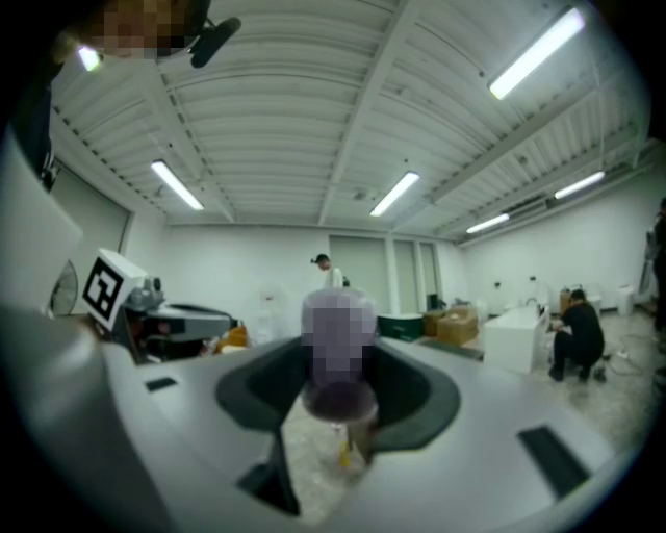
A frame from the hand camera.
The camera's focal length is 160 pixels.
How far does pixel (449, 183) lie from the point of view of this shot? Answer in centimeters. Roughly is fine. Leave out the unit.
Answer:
218
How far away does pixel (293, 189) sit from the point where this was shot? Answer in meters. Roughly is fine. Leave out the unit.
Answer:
2.53
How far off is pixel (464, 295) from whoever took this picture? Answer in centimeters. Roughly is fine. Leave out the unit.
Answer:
444
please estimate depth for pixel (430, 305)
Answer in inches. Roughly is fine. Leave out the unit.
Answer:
170
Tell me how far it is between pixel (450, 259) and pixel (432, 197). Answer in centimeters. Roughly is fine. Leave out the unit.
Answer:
298
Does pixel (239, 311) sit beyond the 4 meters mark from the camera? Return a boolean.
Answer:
False
